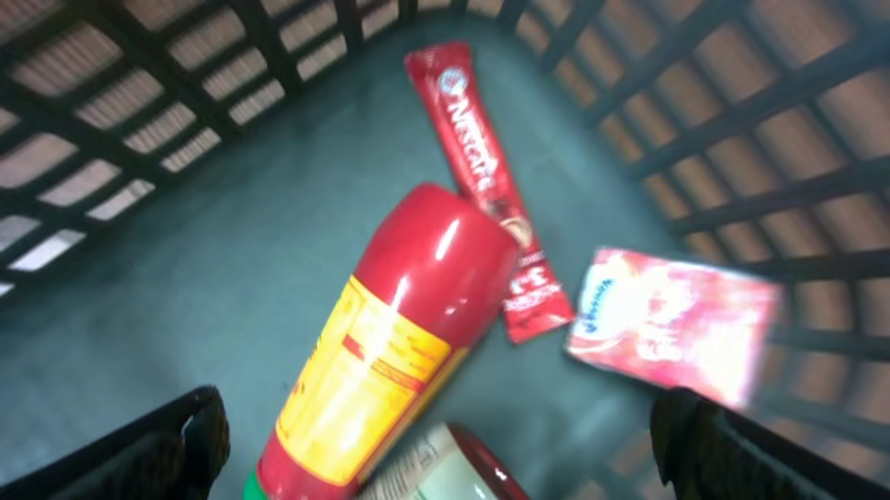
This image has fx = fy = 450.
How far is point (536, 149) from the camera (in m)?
0.237
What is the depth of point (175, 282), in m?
0.215
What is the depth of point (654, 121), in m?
0.194
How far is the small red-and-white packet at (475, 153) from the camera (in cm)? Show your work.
True size ~ 15.3 cm
Opposite edges: (434, 46), (543, 330)
Size in the image = sqrt((543 - 434)**2 + (330 - 46)**2) = 304 px
Distance = focal length * true size / size in the image = 450 * 15.3 / 304 = 22.6 cm
